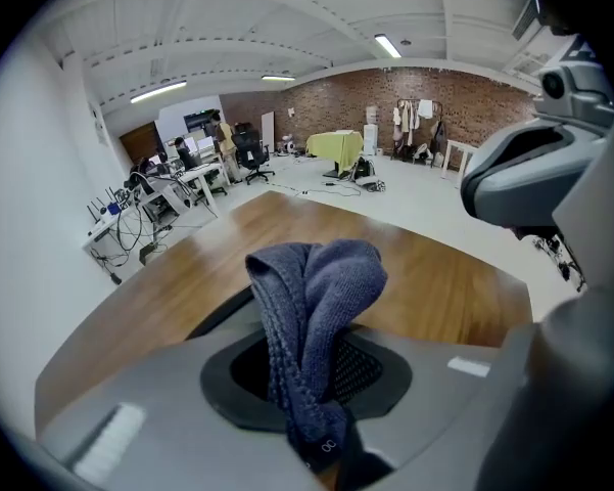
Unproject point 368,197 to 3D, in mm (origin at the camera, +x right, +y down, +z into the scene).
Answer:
(830, -641, 1969)

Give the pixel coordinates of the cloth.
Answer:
(316,281)

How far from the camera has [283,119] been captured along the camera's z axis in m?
4.815

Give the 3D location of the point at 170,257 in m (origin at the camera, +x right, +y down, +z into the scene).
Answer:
(-0.296, 0.026, 0.265)

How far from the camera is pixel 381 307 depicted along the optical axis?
15.4cm

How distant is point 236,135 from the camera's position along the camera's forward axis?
2252 mm

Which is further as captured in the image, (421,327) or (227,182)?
(227,182)

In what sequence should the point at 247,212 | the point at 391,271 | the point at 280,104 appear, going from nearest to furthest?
the point at 391,271 → the point at 247,212 → the point at 280,104

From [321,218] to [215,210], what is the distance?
1.452 meters

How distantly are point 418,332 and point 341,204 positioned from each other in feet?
6.259

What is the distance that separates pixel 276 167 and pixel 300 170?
2.833 ft

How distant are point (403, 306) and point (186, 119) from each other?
6.691 meters

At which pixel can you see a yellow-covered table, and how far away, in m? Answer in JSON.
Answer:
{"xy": [336, 147], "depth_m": 2.124}

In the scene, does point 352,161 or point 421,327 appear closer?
point 421,327

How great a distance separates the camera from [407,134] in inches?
118.56

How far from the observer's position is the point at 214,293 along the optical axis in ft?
0.641

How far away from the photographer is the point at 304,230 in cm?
27.6

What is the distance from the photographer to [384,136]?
3486 mm

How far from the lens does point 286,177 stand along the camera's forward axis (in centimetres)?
291.2
